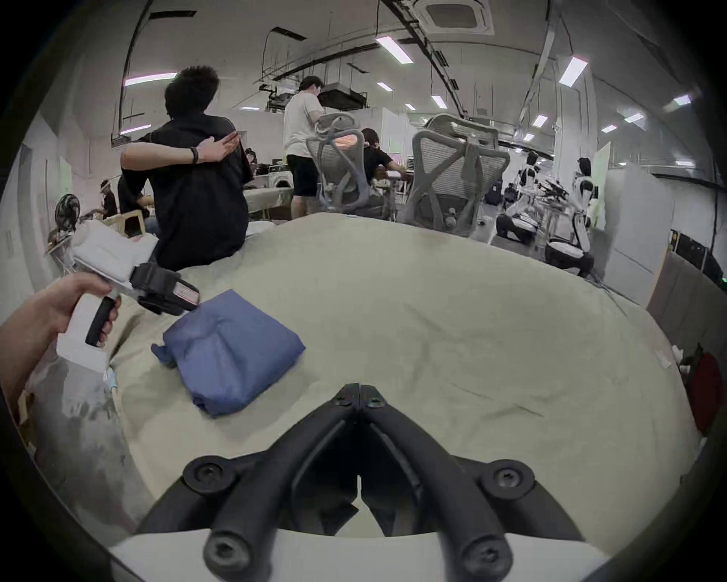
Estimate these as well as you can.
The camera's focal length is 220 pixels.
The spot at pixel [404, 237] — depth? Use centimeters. roughly 82 cm
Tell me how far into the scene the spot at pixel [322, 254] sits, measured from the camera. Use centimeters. roughly 63 cm
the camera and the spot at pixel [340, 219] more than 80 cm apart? yes
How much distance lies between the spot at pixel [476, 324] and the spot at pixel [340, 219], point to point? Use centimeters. roughly 87 cm
